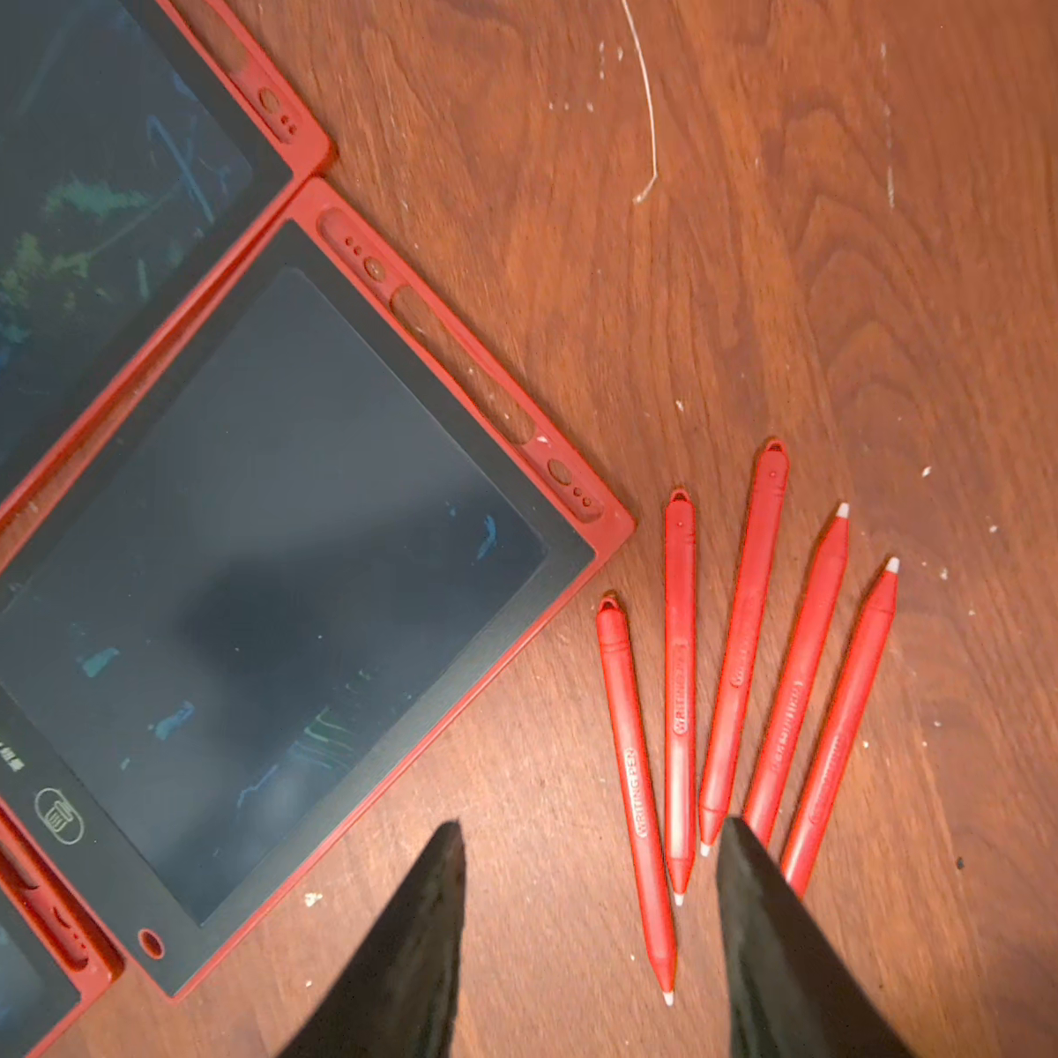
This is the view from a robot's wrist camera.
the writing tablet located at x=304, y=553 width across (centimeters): 13.6
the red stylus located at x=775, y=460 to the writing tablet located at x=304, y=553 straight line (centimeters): 14.7
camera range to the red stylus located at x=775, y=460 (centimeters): 17.1
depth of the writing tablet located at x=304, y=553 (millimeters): 188
